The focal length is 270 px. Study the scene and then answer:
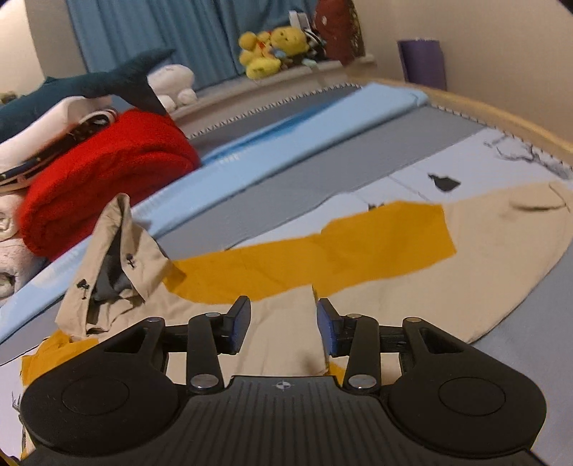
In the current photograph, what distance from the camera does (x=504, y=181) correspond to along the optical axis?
403mm

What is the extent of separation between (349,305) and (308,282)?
71 millimetres

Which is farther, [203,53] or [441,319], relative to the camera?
[203,53]

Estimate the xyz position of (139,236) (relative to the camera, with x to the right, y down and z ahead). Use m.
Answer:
(-0.303, -0.010, 0.502)

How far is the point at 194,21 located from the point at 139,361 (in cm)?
194.0

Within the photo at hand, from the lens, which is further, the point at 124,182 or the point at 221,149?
the point at 221,149

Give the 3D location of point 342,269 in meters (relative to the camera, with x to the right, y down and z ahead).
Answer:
(0.075, 0.036, 0.344)

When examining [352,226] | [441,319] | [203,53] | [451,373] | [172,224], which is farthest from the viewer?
[203,53]

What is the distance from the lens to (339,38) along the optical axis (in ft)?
3.287

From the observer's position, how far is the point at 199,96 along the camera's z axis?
1093mm

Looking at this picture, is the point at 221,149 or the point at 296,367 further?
the point at 221,149

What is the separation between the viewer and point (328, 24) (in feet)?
3.270

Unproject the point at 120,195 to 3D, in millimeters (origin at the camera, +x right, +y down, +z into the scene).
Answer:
(-374, -103, 523)

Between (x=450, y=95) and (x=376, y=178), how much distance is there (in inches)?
22.05

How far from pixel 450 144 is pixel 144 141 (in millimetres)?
757

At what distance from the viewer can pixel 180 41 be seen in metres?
1.280

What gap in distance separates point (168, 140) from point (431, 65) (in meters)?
1.137

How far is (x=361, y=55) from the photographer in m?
1.088

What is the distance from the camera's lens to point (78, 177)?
495 mm

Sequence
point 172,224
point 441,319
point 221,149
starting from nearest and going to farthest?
point 441,319
point 172,224
point 221,149

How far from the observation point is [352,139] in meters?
0.670

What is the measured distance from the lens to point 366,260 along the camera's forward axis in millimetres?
335

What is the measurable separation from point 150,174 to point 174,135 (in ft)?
0.421
